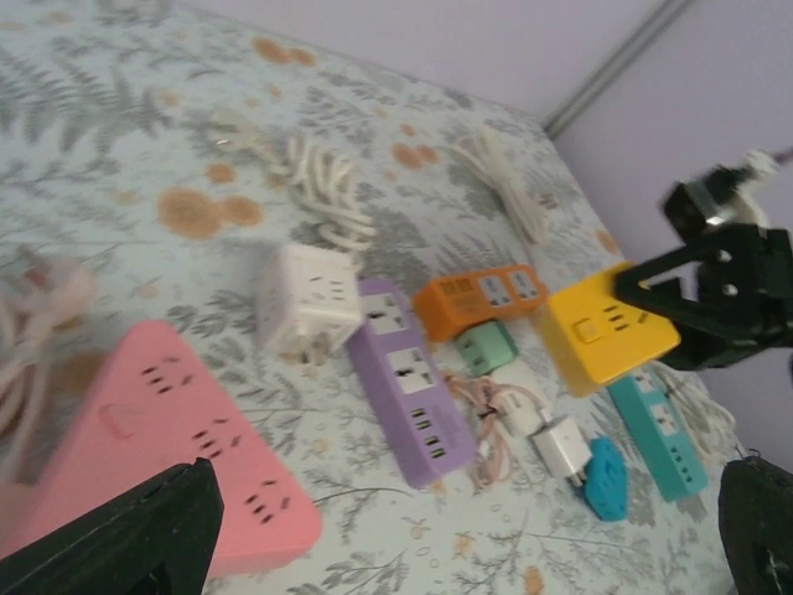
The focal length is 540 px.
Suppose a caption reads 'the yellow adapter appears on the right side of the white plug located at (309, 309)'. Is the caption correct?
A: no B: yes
B

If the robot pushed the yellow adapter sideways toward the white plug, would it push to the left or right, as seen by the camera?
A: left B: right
A

